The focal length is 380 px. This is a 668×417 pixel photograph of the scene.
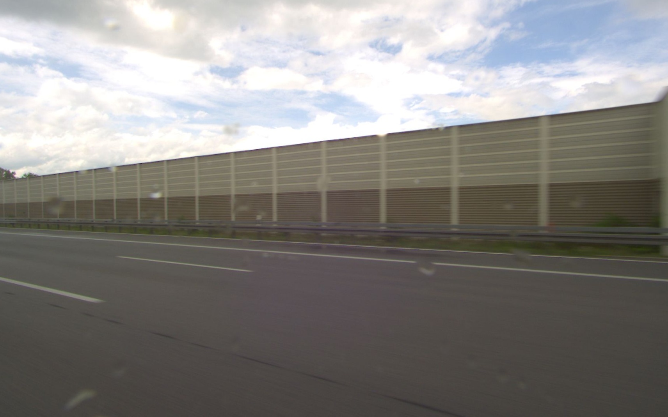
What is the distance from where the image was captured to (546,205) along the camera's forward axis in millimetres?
17796

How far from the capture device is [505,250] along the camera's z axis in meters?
15.7

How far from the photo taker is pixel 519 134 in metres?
18.4

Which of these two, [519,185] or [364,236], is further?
[364,236]

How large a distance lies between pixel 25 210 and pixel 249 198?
39.0 m

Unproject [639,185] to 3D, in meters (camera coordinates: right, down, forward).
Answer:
(12.55, -0.92, 16.07)

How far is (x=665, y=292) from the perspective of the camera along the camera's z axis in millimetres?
7409

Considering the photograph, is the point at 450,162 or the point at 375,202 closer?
the point at 450,162

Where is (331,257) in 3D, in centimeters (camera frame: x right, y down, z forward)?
(-11, 156, 1283)

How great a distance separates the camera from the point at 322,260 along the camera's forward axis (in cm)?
1191

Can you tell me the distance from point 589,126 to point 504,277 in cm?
1190

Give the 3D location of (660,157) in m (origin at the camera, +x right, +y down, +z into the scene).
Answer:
(13.02, -1.97, 15.65)

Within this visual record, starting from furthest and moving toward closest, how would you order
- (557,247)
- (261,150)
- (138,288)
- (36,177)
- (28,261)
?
1. (36,177)
2. (261,150)
3. (557,247)
4. (28,261)
5. (138,288)

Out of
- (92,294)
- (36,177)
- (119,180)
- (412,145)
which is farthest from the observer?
(36,177)

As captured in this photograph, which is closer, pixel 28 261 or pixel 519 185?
pixel 28 261

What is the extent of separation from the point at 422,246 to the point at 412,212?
4.04 metres

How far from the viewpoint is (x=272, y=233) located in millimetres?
25367

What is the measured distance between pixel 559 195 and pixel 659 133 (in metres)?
4.15

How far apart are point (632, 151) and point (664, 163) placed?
1.28 metres

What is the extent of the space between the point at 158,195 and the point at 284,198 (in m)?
14.2

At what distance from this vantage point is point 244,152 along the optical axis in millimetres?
27656

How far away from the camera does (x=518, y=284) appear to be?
8213 millimetres

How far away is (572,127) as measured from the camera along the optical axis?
17.4 meters
